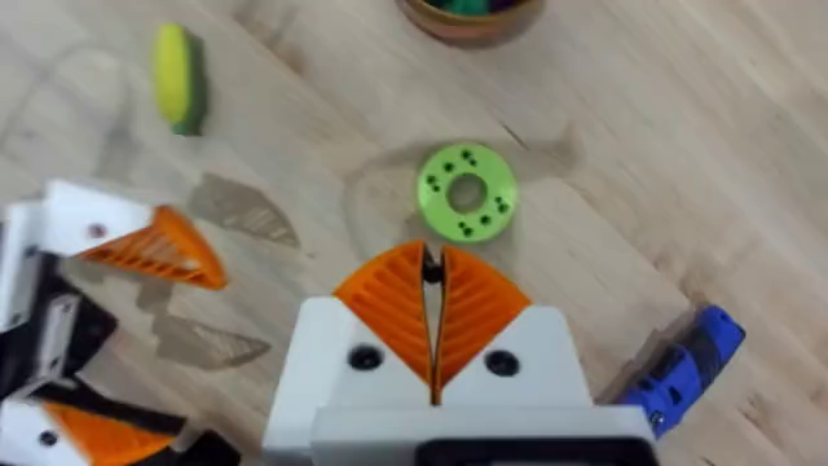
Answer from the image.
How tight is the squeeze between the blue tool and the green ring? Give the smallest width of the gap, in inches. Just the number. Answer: 7.9
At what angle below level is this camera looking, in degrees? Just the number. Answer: 80
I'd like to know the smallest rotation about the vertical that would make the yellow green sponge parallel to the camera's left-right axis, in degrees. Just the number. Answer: 89
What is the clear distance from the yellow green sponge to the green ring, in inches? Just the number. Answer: 7.7
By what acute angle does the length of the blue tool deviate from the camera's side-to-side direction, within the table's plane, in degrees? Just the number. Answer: 49
